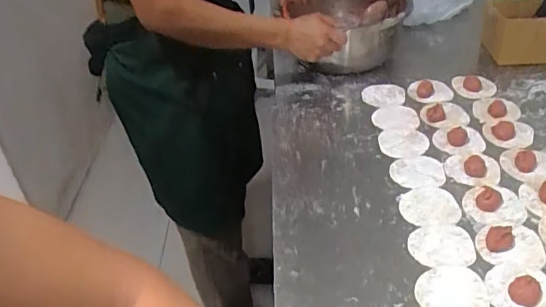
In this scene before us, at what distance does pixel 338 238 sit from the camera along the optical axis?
690 mm

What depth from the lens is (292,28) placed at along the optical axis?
3.092 feet

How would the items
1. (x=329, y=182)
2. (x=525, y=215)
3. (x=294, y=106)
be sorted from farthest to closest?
1. (x=294, y=106)
2. (x=329, y=182)
3. (x=525, y=215)

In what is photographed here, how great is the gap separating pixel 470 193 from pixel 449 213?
5.1 centimetres

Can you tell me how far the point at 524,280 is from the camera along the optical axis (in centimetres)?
56.1

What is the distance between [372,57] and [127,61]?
1.660 ft

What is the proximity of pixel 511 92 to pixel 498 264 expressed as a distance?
40.4cm

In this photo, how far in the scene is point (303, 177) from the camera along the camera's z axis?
824 mm

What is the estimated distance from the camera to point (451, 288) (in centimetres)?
58.4

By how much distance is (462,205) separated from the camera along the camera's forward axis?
2.272ft

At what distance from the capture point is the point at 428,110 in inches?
34.91

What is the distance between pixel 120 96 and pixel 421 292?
2.553 ft

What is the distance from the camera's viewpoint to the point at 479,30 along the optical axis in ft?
3.53

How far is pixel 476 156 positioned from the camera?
2.464 ft

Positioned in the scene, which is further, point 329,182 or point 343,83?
point 343,83

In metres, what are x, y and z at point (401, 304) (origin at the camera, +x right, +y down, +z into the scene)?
(0.150, 0.176, 0.582)

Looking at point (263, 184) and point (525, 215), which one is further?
point (263, 184)

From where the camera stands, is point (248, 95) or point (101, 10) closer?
point (101, 10)

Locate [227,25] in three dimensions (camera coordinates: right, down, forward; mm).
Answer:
(-85, -241, 956)

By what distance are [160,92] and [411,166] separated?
2.013 feet

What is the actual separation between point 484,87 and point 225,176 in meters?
0.66

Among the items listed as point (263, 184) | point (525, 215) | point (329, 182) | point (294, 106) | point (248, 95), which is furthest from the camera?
point (263, 184)

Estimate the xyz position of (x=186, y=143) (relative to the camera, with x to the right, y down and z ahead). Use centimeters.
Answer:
(-20.3, -2.5, 122.1)
